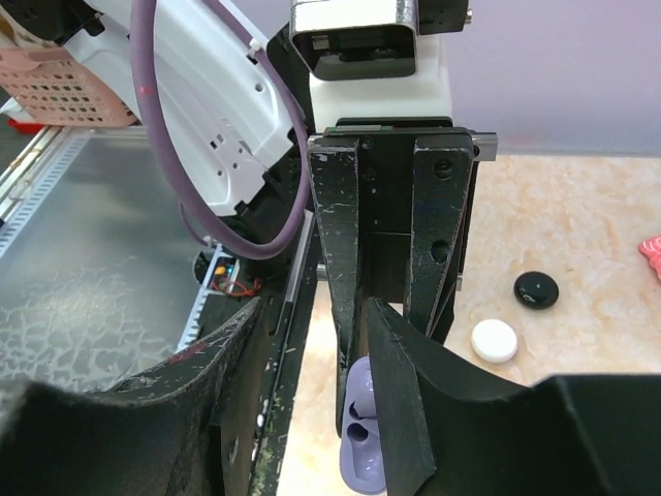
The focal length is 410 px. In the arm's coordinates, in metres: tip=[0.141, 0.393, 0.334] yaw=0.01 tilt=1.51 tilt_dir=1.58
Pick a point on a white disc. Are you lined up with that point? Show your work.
White disc: pixel (494, 341)
Going straight down, the gripper lands at: (347, 460)
Error right in the picture ≈ 0.165 m
Error up in the picture ≈ 0.111 m
Picture right, in the arm's axes = (cos(yaw), sin(yaw)) = (cos(0.01), sin(0.01)) = (1.000, 0.010)
Picture up, in the arm's axes = (-sin(yaw), cos(yaw)) = (-0.010, 1.000)
Move = error right × picture right + error up × picture up = 0.165 × (1.000, 0.010) + 0.111 × (-0.010, 1.000) = (0.164, 0.113) m
New position = tip + move = (0.141, 0.393) + (0.164, 0.113) = (0.305, 0.506) m
Distance to move = √(0.164² + 0.113²) = 0.199 m
Lined up (within 0.02 m)? 0.199 ≥ 0.02, so no
